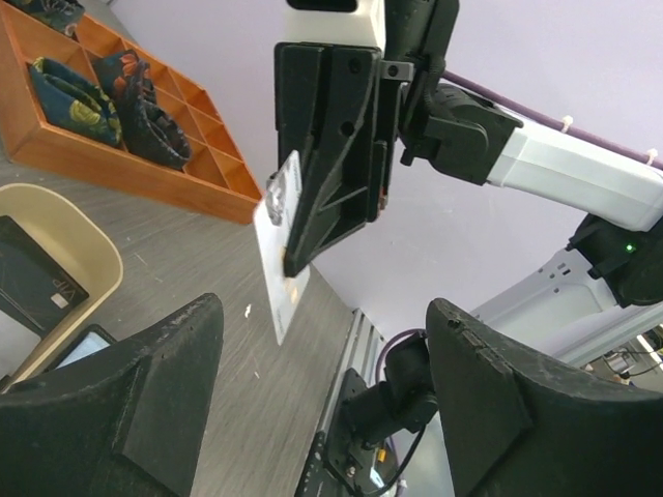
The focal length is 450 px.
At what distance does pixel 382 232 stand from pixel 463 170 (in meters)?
0.462

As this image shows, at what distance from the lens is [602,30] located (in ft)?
2.176

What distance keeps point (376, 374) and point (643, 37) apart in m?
0.644

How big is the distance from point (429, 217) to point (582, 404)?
0.745 metres

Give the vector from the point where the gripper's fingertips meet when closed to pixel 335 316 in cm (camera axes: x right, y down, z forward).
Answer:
(0.9, 9.6, 60.7)

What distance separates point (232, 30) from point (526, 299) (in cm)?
62.6

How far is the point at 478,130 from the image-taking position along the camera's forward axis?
0.328 m

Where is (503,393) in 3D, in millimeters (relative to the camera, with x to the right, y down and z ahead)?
(32, 27, 81)

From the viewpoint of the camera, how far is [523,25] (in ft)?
2.222

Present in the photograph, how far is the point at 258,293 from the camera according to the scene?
1.932 ft

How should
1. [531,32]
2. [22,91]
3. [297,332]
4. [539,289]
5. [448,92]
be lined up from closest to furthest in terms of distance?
1. [448,92]
2. [22,91]
3. [539,289]
4. [297,332]
5. [531,32]

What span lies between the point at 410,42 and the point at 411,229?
20.35 inches

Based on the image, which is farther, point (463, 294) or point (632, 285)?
point (463, 294)

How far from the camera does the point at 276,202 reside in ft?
0.640

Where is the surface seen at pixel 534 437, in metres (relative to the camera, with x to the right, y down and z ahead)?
(0.032, 0.030, 0.070)

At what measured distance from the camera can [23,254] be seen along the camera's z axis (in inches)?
12.70

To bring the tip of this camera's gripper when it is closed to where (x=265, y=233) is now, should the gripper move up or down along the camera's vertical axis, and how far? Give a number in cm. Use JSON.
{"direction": "up", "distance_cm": 2.5}

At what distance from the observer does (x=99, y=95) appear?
453 millimetres

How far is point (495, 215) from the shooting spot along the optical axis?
763 millimetres

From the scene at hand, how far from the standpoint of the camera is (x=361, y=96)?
23.1 centimetres

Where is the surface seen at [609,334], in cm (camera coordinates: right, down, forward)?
(47.7, 14.8, 76.2)

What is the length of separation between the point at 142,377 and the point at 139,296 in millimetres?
355

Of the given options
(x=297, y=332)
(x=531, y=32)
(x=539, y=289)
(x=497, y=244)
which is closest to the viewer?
(x=539, y=289)

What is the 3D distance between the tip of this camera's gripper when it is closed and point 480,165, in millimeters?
244

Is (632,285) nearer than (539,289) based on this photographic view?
Yes

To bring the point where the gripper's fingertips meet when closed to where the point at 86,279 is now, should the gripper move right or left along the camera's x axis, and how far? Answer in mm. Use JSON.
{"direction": "left", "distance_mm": 193}

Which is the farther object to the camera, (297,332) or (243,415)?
(297,332)
